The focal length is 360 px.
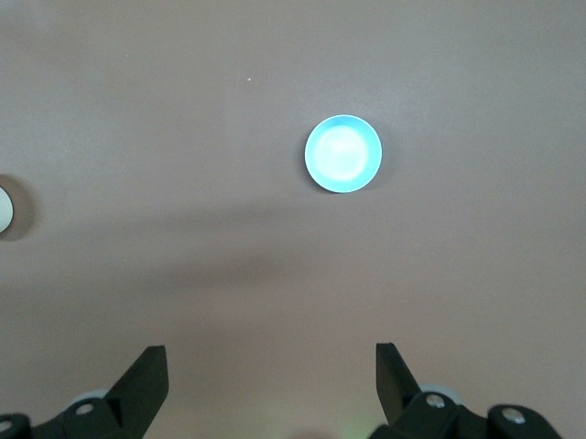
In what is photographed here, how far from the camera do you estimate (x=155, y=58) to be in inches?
22.57

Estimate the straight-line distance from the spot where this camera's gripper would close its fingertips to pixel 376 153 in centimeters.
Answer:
46.3

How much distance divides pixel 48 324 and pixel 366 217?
2.051 ft

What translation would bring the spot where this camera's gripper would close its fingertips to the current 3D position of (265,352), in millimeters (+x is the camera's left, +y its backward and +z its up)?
(46, -496, -186)

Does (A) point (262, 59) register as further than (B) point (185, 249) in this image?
No

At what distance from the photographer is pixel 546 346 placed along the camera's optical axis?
643 millimetres

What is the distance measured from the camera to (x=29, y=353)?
673 millimetres

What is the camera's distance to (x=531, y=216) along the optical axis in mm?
601

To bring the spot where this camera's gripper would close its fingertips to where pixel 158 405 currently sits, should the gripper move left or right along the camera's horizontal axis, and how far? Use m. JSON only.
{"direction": "left", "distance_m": 0.043}

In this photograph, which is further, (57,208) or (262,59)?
(57,208)

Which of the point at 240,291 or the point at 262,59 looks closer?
the point at 262,59

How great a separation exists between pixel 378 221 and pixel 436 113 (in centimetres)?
20.0

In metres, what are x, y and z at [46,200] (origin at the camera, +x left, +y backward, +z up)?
(0.440, -0.620, 0.036)

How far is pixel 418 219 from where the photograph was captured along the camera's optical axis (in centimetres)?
60.9

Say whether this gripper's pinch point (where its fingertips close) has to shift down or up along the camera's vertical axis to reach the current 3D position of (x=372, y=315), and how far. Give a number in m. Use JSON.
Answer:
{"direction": "down", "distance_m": 0.111}

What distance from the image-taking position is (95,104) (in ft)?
1.93

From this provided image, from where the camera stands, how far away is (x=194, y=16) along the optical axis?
56.1 cm

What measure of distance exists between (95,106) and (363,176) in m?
0.46

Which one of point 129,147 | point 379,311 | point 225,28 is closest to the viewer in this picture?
point 225,28

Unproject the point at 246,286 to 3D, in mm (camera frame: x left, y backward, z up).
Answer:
(87, -638, -118)

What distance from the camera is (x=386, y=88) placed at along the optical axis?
573 mm

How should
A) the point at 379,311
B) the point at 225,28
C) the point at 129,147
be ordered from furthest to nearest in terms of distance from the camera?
the point at 379,311
the point at 129,147
the point at 225,28

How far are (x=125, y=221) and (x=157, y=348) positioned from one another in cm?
54.0

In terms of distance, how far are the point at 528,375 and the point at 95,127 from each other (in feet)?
2.94

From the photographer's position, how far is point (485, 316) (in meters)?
0.64

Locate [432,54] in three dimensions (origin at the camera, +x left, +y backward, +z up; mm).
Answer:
(-219, -561, 266)

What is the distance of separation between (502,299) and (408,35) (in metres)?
0.48
